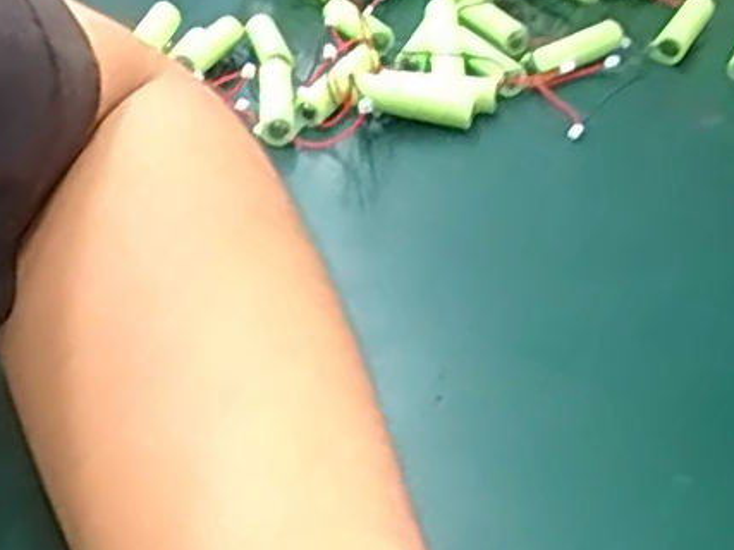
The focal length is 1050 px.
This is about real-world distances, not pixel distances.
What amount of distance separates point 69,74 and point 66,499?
0.105m

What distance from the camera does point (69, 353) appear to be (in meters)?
0.240

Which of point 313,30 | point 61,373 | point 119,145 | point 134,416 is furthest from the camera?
point 313,30

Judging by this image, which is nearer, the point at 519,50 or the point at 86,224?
the point at 86,224

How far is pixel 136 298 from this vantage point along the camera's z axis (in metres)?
0.242

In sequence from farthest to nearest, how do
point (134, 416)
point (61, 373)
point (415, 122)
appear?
point (415, 122)
point (61, 373)
point (134, 416)

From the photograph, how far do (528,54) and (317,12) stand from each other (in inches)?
4.71

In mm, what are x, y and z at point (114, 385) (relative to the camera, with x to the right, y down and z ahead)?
(-55, 24, 229)

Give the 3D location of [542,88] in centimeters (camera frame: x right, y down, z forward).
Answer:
(7.5, -8.0, 44.5)

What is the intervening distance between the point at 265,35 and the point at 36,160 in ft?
0.786

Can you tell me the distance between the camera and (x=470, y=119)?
42.0 cm

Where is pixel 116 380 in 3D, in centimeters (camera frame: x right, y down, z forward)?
(-5.5, 2.3, 22.9)

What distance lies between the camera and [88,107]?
0.272 metres

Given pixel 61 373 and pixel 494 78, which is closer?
pixel 61 373

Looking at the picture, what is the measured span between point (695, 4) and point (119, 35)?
1.032ft

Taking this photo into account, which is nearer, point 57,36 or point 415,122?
point 57,36

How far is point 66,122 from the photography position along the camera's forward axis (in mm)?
262

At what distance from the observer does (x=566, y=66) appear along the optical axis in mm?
428

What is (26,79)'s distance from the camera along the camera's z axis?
24.8cm

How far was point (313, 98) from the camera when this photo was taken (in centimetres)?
42.2

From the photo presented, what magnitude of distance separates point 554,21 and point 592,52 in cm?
5.4

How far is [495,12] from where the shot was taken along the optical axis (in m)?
0.477

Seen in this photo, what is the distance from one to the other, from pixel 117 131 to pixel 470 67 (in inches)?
7.78
